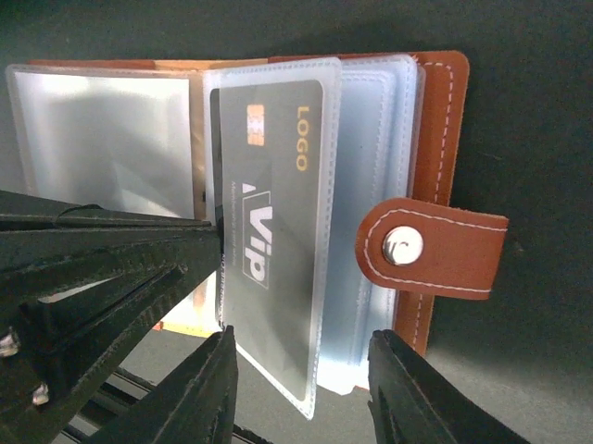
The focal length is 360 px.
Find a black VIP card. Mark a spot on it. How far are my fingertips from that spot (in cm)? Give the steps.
Where the fingertips would meet: at (303, 349), depth ≈ 9.6 cm
Black VIP card: at (266, 125), depth ≈ 10.2 cm
Forward = object depth - fingertip depth = 10.2 - 9.6 = 0.6 cm
Right of the fingertips ≈ -1.0 cm
Down from the fingertips ≈ -6.1 cm
Straight-line distance = sqrt(forward^2 + right^2 + down^2) = sqrt(0.6^2 + (-1.0)^2 + (-6.1)^2) = 6.2 cm
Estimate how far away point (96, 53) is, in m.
0.15
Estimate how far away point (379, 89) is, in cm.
9.4
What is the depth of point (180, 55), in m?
0.13
